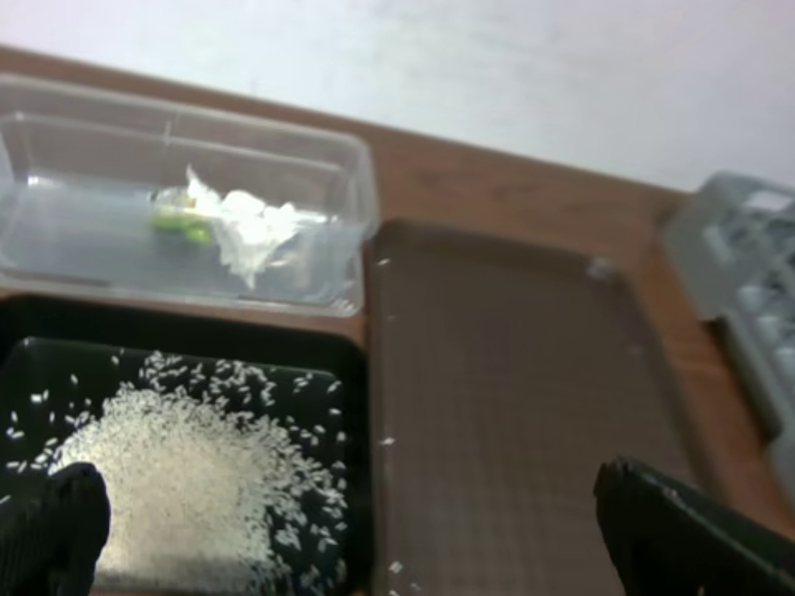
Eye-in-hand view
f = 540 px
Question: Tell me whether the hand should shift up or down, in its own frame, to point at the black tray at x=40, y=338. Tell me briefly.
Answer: Go down.

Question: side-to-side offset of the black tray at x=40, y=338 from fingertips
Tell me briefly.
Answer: Around 23.0 cm to the left.

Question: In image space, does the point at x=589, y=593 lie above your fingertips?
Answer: No.

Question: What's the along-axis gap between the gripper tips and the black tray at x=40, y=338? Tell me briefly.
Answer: Approx. 27.5 cm.

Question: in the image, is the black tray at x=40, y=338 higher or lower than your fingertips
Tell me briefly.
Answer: The black tray at x=40, y=338 is higher in the image.

